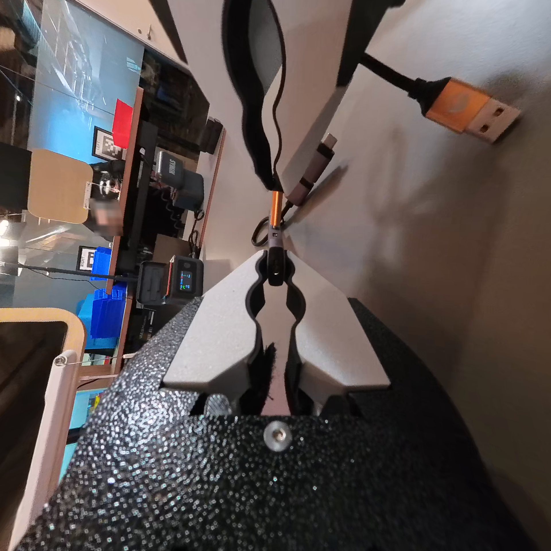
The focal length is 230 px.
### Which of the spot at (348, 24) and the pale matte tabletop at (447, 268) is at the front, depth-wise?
The spot at (348, 24)

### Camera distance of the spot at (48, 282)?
300.6 centimetres

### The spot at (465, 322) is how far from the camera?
9.7 centimetres

